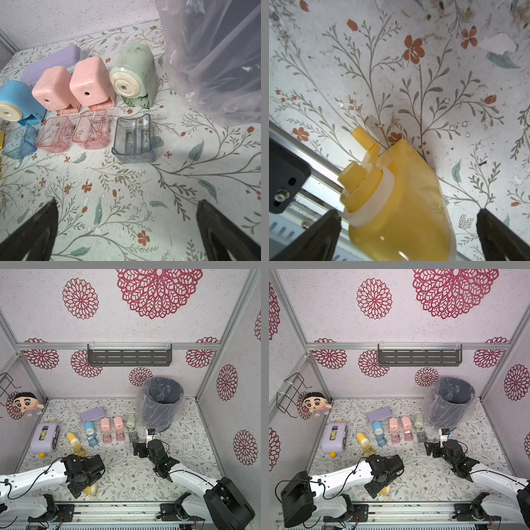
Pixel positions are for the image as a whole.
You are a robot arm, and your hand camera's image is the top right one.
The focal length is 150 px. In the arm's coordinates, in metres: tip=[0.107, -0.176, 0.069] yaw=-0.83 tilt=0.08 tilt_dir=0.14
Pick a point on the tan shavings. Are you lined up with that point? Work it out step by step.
Tan shavings: at (524, 11)
Going straight down, the gripper lands at: (407, 153)
Offset right in the picture ≈ 0.095 m
Offset up in the picture ≈ 0.119 m
Picture right, in the arm's axes = (cos(yaw), sin(yaw)) = (cos(-0.83), sin(-0.83)) = (0.675, -0.738)
Picture up, in the arm's axes = (-sin(yaw), cos(yaw)) = (0.738, 0.675)
Move = offset right · picture right + offset up · picture up = 0.095 · (0.675, -0.738) + 0.119 · (0.738, 0.675) = (0.152, 0.010) m
Target = tip + move = (0.107, -0.176) + (0.152, 0.010) = (0.259, -0.166) m
Length of the move = √(0.152² + 0.010²) = 0.152 m
Lined up (within 0.02 m)? 0.152 ≥ 0.02, so no
